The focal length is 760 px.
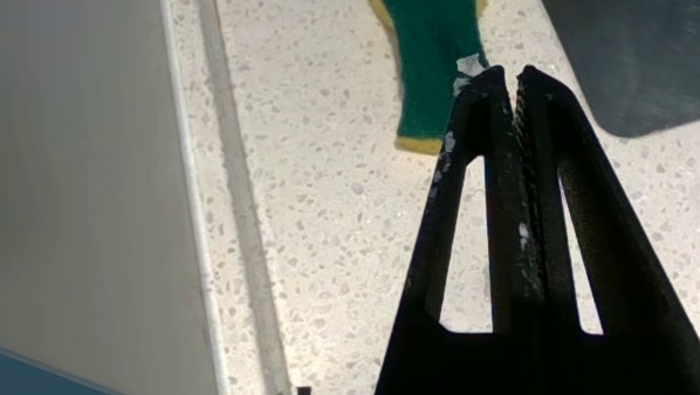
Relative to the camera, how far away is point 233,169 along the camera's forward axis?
1.039 ft

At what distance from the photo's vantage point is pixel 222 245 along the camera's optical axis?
29.4cm

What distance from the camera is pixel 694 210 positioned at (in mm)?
309

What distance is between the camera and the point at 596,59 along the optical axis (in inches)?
23.59

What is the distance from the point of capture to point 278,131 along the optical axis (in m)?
0.351

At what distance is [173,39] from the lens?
12.90 inches

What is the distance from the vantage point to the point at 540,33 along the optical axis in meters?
0.351

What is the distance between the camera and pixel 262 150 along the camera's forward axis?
0.348 m

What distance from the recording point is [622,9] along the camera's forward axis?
0.614 m

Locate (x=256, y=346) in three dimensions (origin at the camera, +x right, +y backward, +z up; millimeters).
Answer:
(-31, -281, -52)

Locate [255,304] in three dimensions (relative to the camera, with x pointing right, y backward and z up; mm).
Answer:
(-33, -293, -39)

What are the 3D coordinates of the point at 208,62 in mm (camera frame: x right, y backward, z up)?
(-58, -327, 57)
